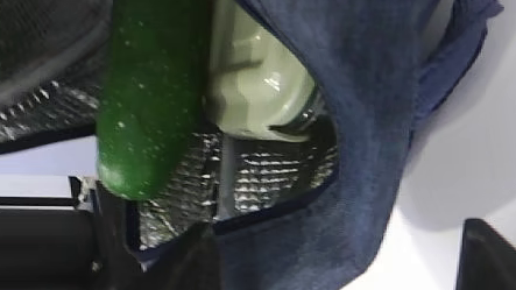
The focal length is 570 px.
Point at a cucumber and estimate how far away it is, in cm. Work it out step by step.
Pixel: (148, 117)
Opposite edges: (109, 34), (208, 46)
Size in pixels = √((208 − 109)² + (46 − 34)²) = 100 px
Physical size ≈ 4.1 cm
Depth = focal length × physical size / size in pixels = 570 × 4.1 / 100 = 23.4 cm
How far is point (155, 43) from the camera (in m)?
0.240
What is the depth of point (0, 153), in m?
0.229
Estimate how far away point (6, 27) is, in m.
0.246
